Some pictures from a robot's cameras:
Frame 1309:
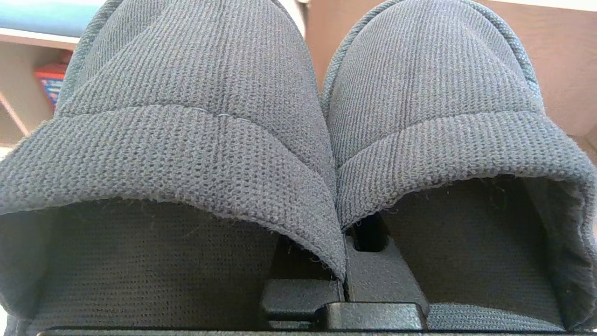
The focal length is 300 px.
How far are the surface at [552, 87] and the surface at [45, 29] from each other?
~1584 mm

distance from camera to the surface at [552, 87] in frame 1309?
~1123 mm

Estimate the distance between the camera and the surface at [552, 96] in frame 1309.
~1148 mm

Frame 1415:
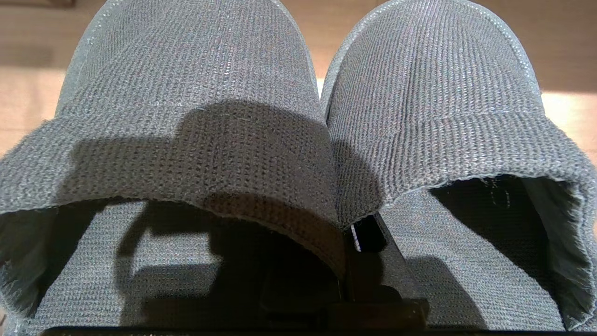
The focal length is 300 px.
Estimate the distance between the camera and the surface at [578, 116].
~595 mm

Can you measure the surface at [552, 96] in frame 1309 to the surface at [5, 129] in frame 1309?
~1912 mm

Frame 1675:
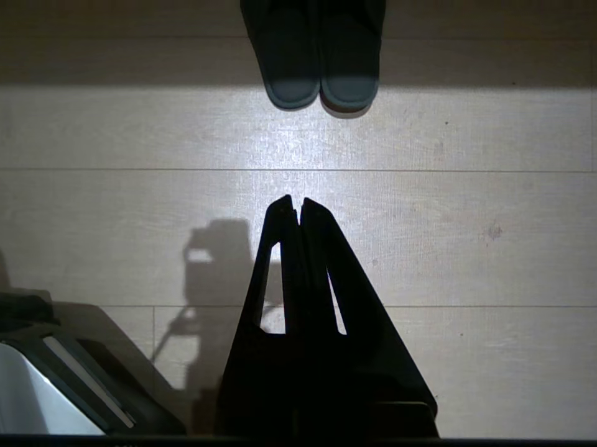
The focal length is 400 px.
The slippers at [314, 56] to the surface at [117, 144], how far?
~308 mm

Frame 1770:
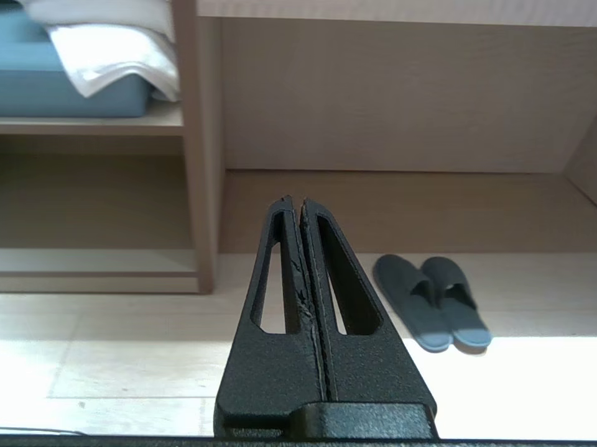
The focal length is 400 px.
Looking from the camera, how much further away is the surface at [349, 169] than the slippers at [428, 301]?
~414 mm

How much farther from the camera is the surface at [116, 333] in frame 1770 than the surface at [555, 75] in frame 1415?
224 mm

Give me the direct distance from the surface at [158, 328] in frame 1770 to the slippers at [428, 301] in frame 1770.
~604 mm

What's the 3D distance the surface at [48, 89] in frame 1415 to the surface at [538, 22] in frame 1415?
~967 mm

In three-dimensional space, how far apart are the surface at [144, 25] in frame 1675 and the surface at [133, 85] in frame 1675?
~89 mm

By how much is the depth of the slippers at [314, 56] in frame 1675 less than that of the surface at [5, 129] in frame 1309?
365 mm

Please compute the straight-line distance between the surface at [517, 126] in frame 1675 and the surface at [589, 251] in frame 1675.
~207 mm

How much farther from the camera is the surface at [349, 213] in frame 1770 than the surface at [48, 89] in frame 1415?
616 mm

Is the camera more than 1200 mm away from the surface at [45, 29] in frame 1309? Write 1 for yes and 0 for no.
0

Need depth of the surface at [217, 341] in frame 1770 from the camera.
~831 mm

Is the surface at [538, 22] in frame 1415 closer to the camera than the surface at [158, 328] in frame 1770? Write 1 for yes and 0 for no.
1

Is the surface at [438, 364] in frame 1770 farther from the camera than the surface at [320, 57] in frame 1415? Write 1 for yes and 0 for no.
1

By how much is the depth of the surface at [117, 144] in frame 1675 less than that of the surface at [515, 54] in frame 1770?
604 mm

